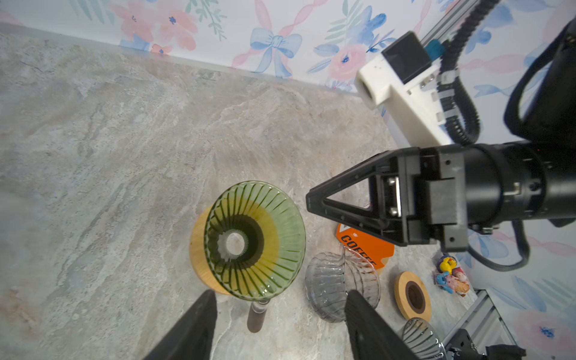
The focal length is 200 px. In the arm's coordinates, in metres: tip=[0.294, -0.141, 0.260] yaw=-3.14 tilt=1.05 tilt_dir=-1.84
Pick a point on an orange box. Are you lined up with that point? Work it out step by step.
Orange box: pixel (376, 250)
Spot straight below the gripper: (206, 307)
Offset right in the image ≈ 0.301 m
Offset up in the image ≈ 0.092 m
Image right, in the arm's axes = (cos(yaw), sin(yaw)) = (cos(-3.14), sin(-3.14)) = (-1.000, -0.002)
Image up, in the arm's axes = (-sin(yaw), cos(yaw)) = (0.002, -1.000)
Move = offset right * image right + offset up * image up = 0.301 * (-1.000, -0.002) + 0.092 * (0.002, -1.000) = (-0.301, -0.093) m
Goal = tip + move = (0.294, -0.141) + (-0.301, -0.093) = (-0.007, -0.234) m
Length of the move = sqrt((-0.301)^2 + (-0.093)^2) = 0.315 m
Lined up (within 0.02 m)? 0.315 >= 0.02, so no
